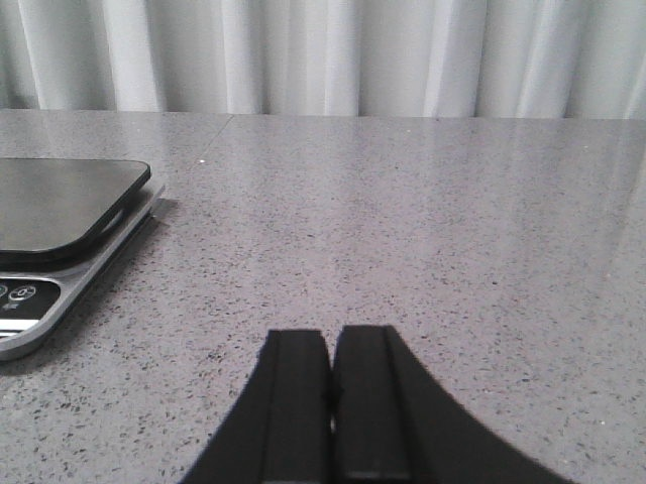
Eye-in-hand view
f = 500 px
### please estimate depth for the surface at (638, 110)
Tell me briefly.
Close to 66.6 centimetres.

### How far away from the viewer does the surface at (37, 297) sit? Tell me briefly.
It's 24.6 centimetres away.

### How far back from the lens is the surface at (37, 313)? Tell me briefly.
Somewhere near 23.6 centimetres.

